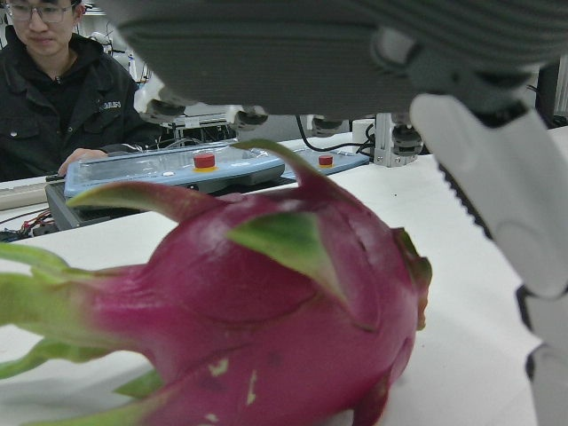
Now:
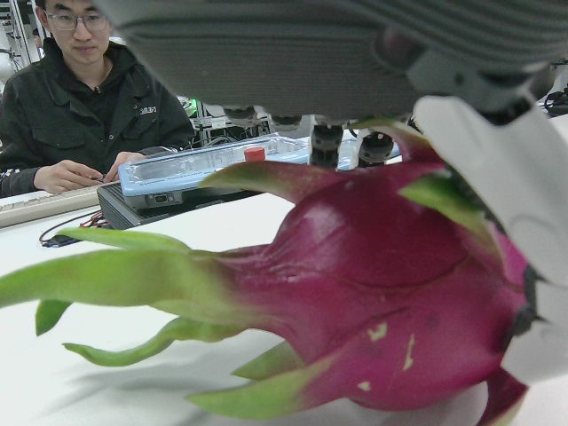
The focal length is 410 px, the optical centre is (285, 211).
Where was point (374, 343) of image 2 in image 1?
[215, 379]
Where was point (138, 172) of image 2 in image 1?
[86, 172]
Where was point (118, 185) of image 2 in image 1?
[64, 184]
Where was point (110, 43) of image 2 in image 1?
[74, 36]
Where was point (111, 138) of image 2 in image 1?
[70, 130]
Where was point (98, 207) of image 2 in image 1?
[48, 202]
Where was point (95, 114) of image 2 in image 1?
[55, 105]
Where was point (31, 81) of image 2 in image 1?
out of view
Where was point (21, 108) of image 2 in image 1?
out of view
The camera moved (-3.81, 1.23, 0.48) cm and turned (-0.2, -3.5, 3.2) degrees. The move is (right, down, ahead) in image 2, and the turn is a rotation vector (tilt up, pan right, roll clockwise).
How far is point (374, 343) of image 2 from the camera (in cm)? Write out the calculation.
Match in image 1: (215, 379)
Lens distortion: small
Corrected for the turn = (215, 379) rotated by (0.2, 3.5, -3.2) degrees = (250, 379)
Shift in x = 250 − 374 = -124 px
Pixels from centre = 250 − 285 = -35 px
Depth = (focal length × move right − pixels from centre × move ahead) ÷ shift = (410 × (-3.81) − (-35) × 0.48) ÷ (-124) = (-1562.1 − (-16.8)) ÷ (-124) = -1545.3 ÷ (-124) = 12.5 cm
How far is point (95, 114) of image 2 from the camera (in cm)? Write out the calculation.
Match in image 1: (55, 105)
Lens distortion: small
Corrected for the turn = (55, 105) rotated by (0.2, 3.5, -3.2) degrees = (81, 119)
Shift in x = 81 − 95 = -14 px
Pixels from centre = 81 − 285 = -204 px
Depth = (focal length × move right − pixels from centre × move ahead) ÷ shift = (410 × (-3.81) − (-204) × 0.48) ÷ (-14) = (-1562.1 − (-97.92)) ÷ (-14) = -1464.18 ÷ (-14) = 104.6 cm
